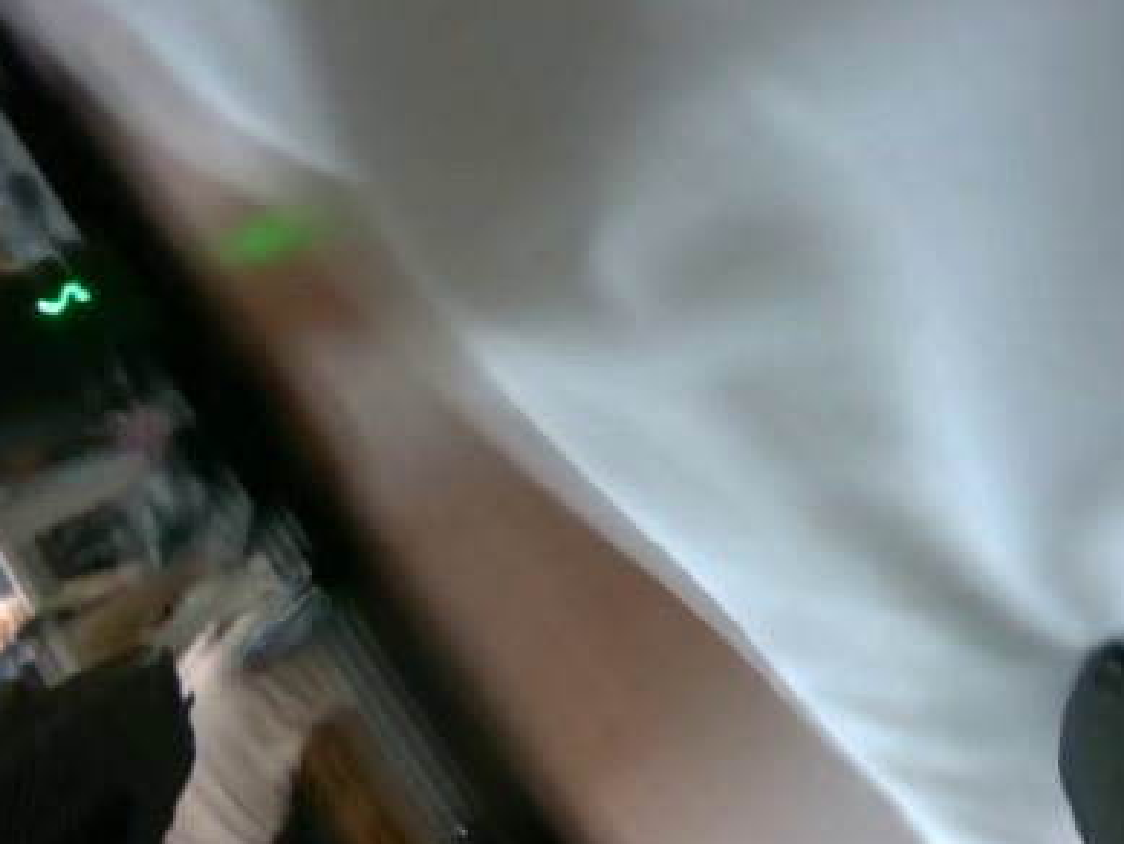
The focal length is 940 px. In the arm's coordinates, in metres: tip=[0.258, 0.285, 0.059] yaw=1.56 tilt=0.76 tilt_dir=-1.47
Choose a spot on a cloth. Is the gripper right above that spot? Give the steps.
Cloth: pixel (954, 171)
Spot straight below the gripper: (941, 430)
Gap right in the picture ≈ -0.004 m
Gap up in the picture ≈ 0.038 m
Picture right, in the arm's axes = (cos(yaw), sin(yaw)) = (cos(1.56), sin(1.56)) = (0.011, 1.000)
Picture up, in the arm's axes = (-sin(yaw), cos(yaw)) = (-1.000, 0.011)
Move = gap right × picture right + gap up × picture up = -0.004 × (0.011, 1.000) + 0.038 × (-1.000, 0.011) = (-0.038, -0.004) m
Goal = tip + move = (0.258, 0.285) + (-0.038, -0.004) = (0.220, 0.281) m
Length of the move = √((-0.038)² + (-0.004)²) = 0.038 m
Lined up (within 0.02 m)? 0.038 ≥ 0.02, so no
